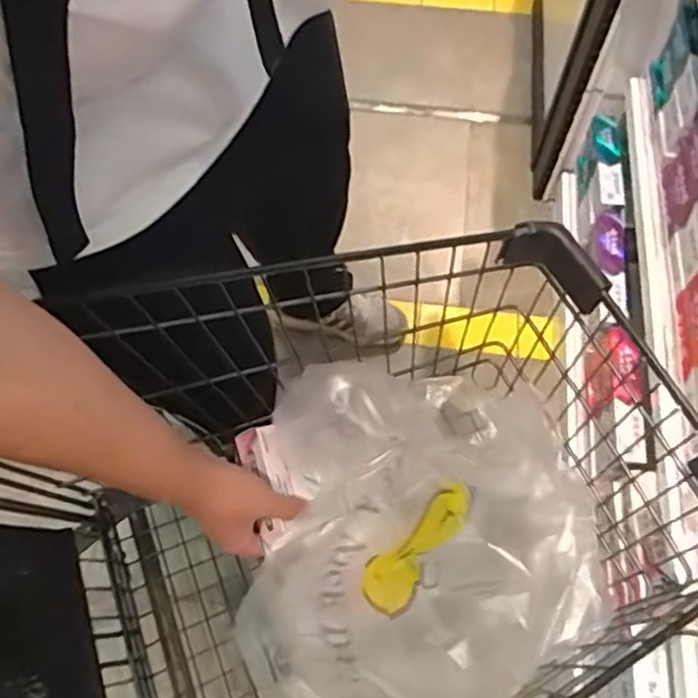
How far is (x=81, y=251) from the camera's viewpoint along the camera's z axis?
0.47 meters

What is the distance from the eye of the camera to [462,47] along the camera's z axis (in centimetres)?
172.7

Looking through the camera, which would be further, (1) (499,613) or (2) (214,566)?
(2) (214,566)

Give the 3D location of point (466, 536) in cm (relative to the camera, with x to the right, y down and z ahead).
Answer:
(9.9, 15.9, 54.8)

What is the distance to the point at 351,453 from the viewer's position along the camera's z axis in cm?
58.9

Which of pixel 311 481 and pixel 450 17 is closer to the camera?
pixel 311 481

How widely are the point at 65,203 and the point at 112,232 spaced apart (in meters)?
0.05

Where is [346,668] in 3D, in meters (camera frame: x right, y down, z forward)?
(-0.002, 0.239, 0.482)

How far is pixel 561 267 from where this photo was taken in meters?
0.57

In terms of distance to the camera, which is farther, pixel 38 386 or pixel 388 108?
pixel 388 108

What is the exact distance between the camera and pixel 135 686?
0.62 meters

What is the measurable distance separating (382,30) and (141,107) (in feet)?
4.88

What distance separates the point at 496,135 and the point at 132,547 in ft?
4.08

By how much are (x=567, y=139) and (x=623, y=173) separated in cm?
20.7

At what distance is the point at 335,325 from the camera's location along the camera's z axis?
1.25m

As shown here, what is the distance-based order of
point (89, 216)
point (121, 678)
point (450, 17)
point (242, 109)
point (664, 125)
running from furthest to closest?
point (450, 17), point (664, 125), point (121, 678), point (242, 109), point (89, 216)

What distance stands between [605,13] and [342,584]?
3.412ft

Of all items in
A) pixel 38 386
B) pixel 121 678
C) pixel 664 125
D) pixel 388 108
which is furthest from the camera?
pixel 388 108

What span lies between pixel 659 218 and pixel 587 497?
0.57 metres

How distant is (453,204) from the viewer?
1.44 meters

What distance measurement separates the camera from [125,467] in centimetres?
45.1

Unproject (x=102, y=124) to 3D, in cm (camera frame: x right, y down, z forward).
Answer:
(-16.8, -15.4, 44.5)

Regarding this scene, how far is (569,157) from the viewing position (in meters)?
1.29
